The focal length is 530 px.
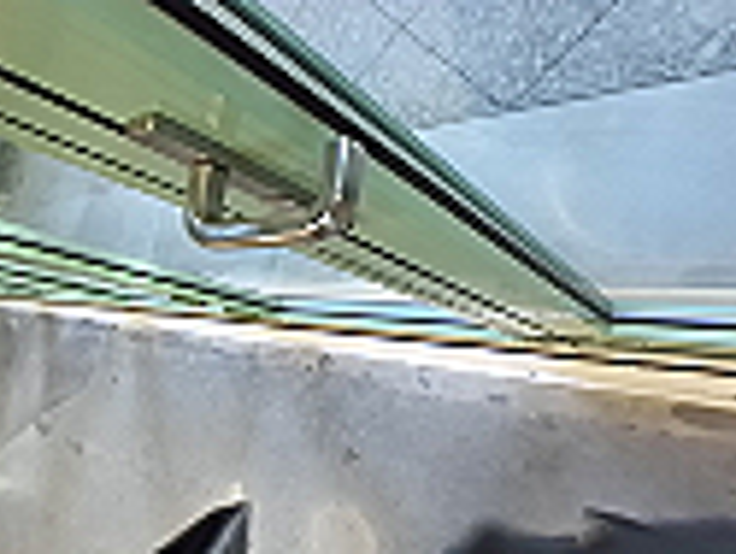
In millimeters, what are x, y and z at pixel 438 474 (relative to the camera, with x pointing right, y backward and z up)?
(170, -1309, -482)

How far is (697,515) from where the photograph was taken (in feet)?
3.335

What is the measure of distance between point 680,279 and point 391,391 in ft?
2.364

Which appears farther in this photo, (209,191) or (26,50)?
(209,191)

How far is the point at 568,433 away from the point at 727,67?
2.756ft

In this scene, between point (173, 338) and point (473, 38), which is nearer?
point (473, 38)

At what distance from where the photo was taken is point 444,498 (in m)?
1.289

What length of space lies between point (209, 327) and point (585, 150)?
1354 mm

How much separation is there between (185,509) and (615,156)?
166.5cm

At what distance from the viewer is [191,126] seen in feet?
1.004

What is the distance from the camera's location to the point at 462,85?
151.3 centimetres

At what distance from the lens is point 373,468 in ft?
4.639

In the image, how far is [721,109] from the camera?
1.144 metres

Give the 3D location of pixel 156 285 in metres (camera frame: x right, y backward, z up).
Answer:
(-0.521, -1.282, -0.022)

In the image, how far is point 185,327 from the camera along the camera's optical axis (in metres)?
1.997

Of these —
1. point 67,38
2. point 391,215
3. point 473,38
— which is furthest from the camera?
point 473,38

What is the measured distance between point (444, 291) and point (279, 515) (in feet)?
3.685

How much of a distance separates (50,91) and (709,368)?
1.172 metres

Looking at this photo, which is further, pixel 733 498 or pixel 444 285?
pixel 733 498

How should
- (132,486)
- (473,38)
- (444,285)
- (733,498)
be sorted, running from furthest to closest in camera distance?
(132,486)
(473,38)
(733,498)
(444,285)

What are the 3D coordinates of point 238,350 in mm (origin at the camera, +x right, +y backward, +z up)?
(-445, -1803, -253)

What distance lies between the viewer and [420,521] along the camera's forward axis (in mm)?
1308

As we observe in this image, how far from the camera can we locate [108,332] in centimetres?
230.6
